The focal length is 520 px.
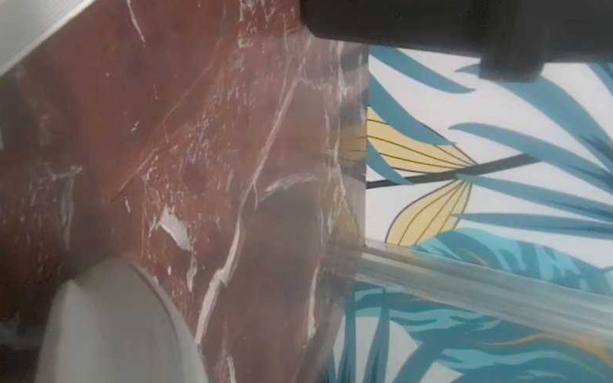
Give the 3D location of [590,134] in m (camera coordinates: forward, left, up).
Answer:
(0.569, -0.236, 0.053)

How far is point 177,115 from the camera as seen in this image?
0.189 metres

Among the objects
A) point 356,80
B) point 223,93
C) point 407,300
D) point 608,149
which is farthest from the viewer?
point 407,300

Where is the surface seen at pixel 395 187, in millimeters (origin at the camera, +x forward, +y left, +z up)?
(669, -91, 7)

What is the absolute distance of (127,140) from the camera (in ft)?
0.527

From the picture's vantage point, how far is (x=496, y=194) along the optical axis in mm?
637

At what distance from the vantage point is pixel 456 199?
0.657 m

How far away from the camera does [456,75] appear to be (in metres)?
0.561

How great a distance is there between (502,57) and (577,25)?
1.13 inches

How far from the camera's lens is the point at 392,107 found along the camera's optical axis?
1.961 ft

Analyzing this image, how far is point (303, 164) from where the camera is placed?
36.9 centimetres

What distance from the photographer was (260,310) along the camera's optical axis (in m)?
0.332

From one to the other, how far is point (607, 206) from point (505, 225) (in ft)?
0.281

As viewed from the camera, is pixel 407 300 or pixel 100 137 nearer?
pixel 100 137

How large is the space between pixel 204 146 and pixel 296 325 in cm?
23.6

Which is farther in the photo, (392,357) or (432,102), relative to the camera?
(392,357)

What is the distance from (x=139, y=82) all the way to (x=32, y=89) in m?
0.048

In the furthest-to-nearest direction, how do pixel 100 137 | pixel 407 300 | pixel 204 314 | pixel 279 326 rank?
1. pixel 407 300
2. pixel 279 326
3. pixel 204 314
4. pixel 100 137

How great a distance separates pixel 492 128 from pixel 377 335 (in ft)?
0.825

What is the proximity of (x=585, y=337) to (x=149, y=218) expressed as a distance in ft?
1.993

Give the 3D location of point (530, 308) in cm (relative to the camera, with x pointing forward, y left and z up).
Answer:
(69.0, -22.1, -11.2)

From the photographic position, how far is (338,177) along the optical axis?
19.10 inches

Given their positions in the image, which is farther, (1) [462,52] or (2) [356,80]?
(2) [356,80]
